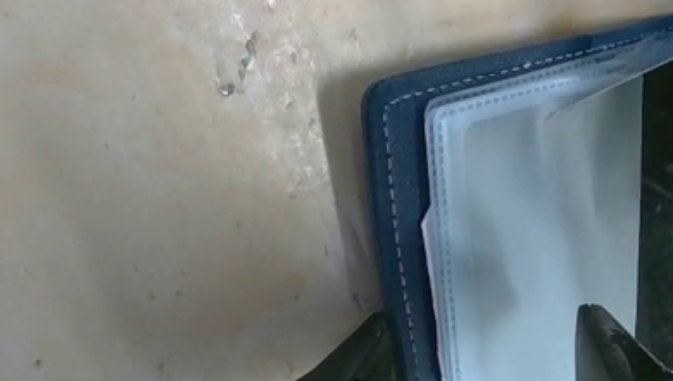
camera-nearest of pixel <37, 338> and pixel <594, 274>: pixel <37, 338>
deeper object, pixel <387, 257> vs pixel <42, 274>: pixel <387, 257>
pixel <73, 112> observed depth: 4.7 inches
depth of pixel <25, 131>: 4.6 inches
